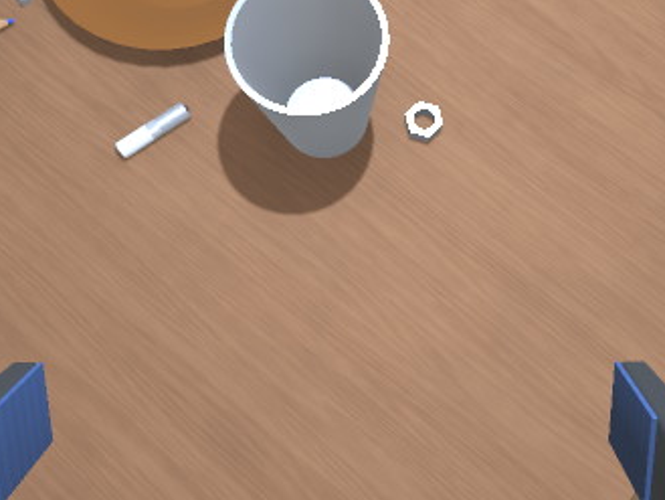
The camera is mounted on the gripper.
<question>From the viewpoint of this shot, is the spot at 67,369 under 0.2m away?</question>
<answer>no</answer>
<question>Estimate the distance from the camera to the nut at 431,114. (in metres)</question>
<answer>0.381</answer>
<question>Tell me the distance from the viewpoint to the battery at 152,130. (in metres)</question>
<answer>0.387</answer>
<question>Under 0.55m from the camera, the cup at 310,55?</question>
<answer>yes</answer>
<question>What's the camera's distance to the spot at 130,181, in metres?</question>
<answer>0.394</answer>
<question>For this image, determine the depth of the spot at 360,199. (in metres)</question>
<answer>0.383</answer>
